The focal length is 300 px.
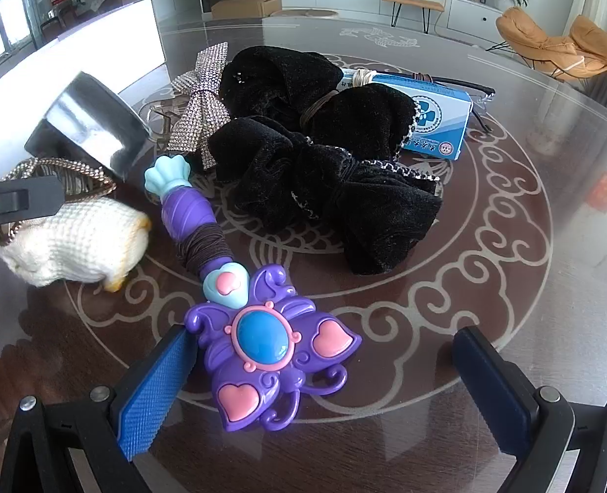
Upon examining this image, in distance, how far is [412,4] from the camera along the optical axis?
1.68 m

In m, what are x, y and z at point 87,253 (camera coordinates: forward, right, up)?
(0.114, -0.100, -0.004)

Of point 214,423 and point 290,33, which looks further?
point 290,33

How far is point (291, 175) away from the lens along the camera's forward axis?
12.8 cm

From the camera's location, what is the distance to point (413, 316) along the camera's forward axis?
4.83 inches

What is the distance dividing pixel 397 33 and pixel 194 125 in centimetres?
39.3

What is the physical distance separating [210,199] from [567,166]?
286 mm

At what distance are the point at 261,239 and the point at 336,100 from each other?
81 millimetres

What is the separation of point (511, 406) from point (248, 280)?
0.324 ft

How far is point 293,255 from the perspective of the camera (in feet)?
0.47

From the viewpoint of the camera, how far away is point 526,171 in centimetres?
17.5

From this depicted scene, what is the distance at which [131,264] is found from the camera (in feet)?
0.43

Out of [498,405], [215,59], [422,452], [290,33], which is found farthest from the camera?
[290,33]

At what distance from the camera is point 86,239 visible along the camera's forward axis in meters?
0.11

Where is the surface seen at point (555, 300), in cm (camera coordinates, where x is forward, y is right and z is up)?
(11.8, 13.4, -3.0)

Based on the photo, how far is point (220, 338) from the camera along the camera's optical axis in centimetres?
10.1

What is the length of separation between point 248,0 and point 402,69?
2793mm

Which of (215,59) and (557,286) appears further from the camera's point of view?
(215,59)

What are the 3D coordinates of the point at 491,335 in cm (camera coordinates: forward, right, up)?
(11.3, 8.4, -4.1)

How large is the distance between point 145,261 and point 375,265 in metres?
0.12

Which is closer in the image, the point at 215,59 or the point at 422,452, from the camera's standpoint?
the point at 422,452

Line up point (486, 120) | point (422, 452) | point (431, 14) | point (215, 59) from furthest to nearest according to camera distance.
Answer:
point (431, 14) → point (486, 120) → point (215, 59) → point (422, 452)

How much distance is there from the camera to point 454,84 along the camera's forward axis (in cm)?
20.3
